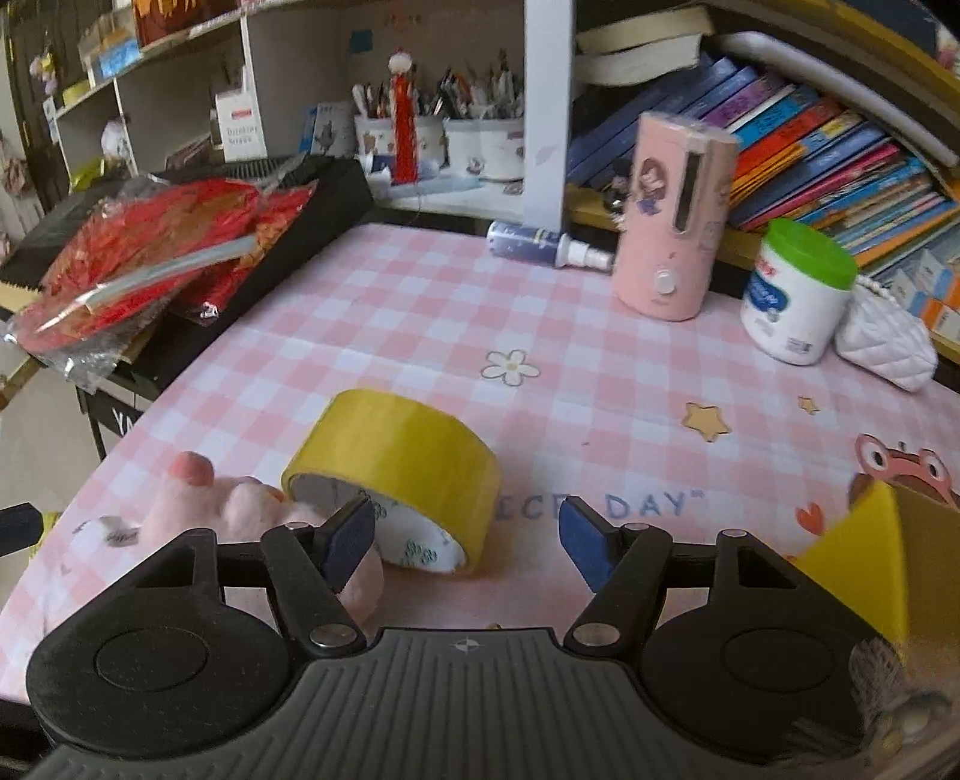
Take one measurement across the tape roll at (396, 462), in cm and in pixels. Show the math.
Physical size ≈ 8.7 cm
Edges: (316, 421), (487, 533)
Apparent size = √((487 − 316)² + (533 − 421)²) = 204 px
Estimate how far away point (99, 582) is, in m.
0.193
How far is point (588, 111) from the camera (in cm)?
40.6
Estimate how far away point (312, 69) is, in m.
0.553
